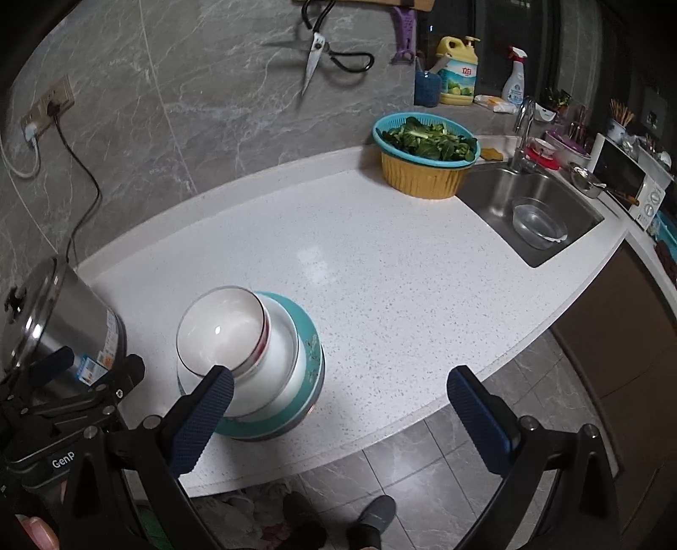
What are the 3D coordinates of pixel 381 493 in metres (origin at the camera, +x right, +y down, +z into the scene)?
(0.204, 0.955, 0.917)

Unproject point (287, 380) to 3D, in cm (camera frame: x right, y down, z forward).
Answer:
(-5.5, 10.0, 26.7)

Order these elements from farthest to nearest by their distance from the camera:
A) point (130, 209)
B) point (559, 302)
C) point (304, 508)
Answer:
1. point (304, 508)
2. point (130, 209)
3. point (559, 302)

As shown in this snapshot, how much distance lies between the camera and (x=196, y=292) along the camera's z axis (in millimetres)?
440

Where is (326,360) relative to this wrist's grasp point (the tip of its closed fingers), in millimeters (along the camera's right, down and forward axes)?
(-17, 64, 228)

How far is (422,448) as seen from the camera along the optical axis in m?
1.026

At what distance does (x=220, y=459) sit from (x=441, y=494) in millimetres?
1170

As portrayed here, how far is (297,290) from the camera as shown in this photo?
42.7cm

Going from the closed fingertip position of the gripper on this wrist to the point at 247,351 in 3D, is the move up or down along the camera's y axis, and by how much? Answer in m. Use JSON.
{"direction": "down", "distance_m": 0.035}

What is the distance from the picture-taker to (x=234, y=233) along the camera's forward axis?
52.2cm

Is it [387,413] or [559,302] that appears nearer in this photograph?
[387,413]

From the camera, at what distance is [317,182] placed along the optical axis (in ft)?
2.001

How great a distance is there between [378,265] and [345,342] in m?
0.153

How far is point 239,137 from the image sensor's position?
477mm

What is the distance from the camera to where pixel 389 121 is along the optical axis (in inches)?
21.80

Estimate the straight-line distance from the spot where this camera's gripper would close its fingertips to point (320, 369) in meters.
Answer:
0.188

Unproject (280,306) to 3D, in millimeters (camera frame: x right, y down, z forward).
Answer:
(-75, 22, 329)

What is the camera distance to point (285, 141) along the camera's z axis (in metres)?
0.531

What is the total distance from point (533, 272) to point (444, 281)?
8.48 inches

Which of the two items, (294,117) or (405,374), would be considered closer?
(405,374)

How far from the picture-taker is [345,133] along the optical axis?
1.876ft

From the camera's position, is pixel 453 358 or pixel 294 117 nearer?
pixel 453 358

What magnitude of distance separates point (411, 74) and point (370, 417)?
0.765 m

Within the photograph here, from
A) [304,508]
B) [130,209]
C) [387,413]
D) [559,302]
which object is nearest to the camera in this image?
[387,413]

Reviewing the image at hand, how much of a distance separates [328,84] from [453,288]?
1.692 ft

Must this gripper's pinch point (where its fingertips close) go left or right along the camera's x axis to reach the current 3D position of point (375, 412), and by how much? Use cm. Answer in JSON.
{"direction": "right", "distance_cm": 4.8}

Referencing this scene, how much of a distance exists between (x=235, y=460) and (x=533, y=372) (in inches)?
62.86
